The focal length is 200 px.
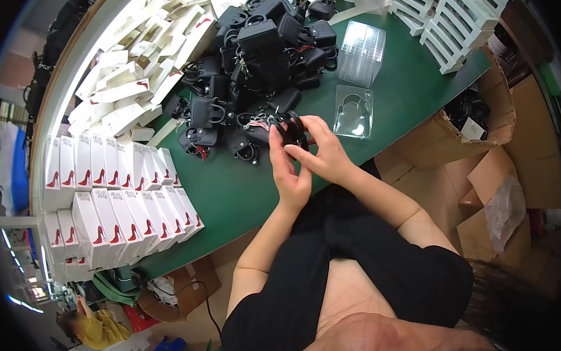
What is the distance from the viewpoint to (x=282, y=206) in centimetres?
34.2

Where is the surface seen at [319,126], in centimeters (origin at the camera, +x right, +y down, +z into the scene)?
(6.4, -8.1, 31.1)

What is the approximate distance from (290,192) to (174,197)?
1.158ft

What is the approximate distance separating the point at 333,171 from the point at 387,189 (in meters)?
0.115

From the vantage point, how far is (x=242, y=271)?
0.362m

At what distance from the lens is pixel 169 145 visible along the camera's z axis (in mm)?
564

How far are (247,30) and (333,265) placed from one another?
427 millimetres

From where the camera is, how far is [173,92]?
0.547 m

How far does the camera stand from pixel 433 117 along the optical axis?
45.2cm

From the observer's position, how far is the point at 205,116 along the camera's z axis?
1.375ft

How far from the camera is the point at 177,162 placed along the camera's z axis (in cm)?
55.8

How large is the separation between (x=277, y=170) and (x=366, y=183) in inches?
6.22

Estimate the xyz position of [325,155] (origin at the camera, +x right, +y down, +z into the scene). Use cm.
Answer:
(7.2, -3.1, 30.7)

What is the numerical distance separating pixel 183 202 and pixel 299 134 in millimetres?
383

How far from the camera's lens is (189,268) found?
1.046 meters

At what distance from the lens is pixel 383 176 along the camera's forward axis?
1081mm

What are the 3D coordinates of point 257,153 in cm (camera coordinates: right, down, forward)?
(-5.8, -5.5, 48.7)
